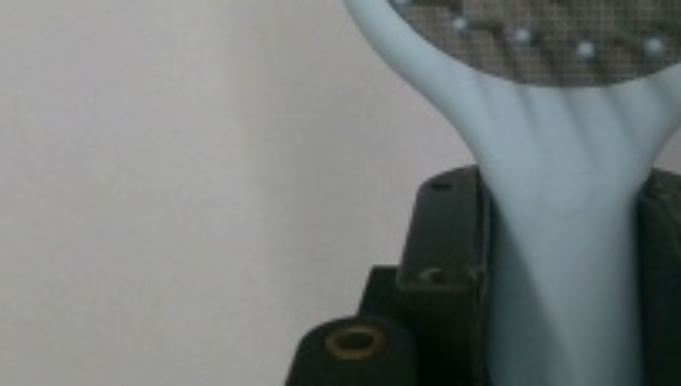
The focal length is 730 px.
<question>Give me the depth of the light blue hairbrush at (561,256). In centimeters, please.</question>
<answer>By my estimate, the light blue hairbrush at (561,256) is 8.3 cm from the camera.</answer>
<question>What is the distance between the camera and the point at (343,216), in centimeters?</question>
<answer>The point at (343,216) appears at a camera distance of 18.8 cm.</answer>
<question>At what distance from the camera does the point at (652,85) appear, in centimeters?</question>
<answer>The point at (652,85) is at a depth of 8.3 cm.</answer>
